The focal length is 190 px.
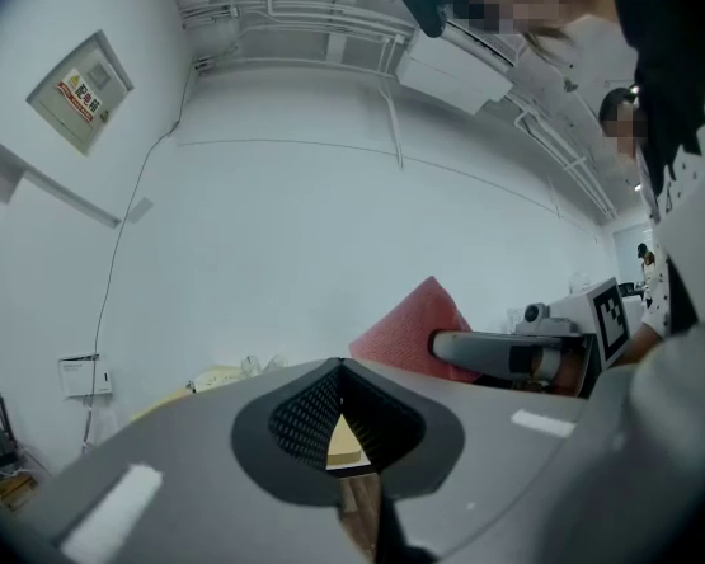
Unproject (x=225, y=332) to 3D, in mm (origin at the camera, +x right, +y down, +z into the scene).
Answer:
(-638, 268, 854)

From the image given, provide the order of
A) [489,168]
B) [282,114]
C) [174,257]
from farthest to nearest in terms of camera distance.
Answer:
[489,168], [282,114], [174,257]

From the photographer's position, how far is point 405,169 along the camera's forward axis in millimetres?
1208

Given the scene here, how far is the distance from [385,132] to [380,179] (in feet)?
1.613

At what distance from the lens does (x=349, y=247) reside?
104.6cm

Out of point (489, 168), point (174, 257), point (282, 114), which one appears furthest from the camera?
point (489, 168)

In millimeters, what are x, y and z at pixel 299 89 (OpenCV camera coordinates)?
(-433, -1608, 1113)

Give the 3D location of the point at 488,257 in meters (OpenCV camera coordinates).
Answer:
(1.016, -0.166, 1.265)

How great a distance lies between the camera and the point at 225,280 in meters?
0.881

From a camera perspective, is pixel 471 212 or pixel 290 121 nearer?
pixel 290 121

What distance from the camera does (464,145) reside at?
1422 millimetres

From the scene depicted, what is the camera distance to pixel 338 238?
1038 millimetres

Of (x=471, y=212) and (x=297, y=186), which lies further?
(x=471, y=212)

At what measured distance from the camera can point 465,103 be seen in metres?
1.212

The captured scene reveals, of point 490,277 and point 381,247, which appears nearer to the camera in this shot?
point 381,247

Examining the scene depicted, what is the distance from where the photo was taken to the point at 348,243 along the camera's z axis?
1.047 metres

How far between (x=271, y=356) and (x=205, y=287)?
19.61 inches

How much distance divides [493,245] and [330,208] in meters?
1.259

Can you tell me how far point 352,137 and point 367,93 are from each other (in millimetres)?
685

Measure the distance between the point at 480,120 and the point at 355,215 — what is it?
226.2cm

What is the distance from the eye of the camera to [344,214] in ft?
3.494

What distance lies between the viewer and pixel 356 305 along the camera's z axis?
3.319 ft

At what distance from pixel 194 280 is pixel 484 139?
2.856 metres
